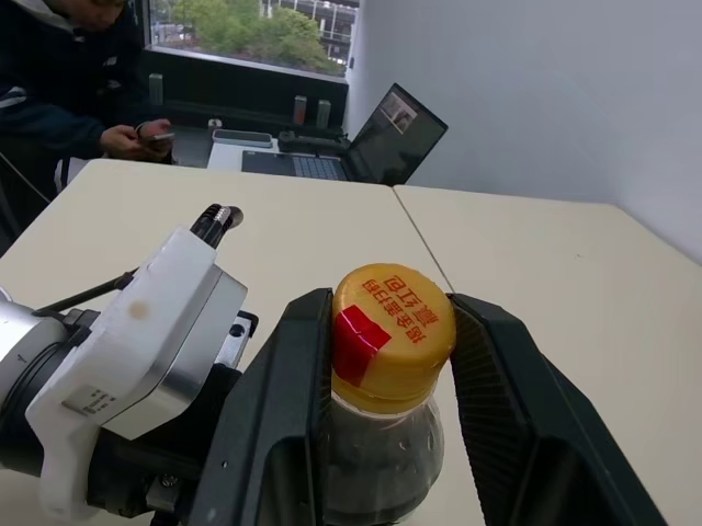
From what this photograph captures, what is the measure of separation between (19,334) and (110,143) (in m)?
0.914

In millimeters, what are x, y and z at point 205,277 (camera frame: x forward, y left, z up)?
(118, 38, -4)

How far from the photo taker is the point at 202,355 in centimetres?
11.1

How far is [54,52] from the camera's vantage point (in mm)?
897

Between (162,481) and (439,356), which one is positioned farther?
(162,481)

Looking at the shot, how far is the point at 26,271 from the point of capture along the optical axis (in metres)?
0.334

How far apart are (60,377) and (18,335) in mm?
45

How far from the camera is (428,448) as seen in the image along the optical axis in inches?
4.75

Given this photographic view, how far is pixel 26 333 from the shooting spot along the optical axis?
0.434ft

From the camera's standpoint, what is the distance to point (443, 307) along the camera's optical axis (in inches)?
3.62

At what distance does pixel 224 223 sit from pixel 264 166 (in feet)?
2.493

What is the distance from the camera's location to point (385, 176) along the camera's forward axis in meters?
0.888

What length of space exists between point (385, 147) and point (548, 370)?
89.2cm

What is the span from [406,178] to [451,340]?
2.604 ft

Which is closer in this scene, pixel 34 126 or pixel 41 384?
pixel 41 384

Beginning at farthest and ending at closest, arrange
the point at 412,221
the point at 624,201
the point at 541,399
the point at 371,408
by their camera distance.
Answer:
the point at 624,201
the point at 412,221
the point at 371,408
the point at 541,399

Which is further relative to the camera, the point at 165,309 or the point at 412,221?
the point at 412,221

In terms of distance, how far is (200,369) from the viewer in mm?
110

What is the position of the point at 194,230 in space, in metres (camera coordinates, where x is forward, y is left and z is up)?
(0.140, 0.049, 0.011)

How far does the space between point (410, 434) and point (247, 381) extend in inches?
2.26

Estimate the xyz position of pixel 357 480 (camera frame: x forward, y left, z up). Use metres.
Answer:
(0.104, -0.003, -0.052)

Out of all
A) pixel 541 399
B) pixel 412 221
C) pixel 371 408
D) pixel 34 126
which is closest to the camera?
pixel 541 399

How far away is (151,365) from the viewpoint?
0.324ft
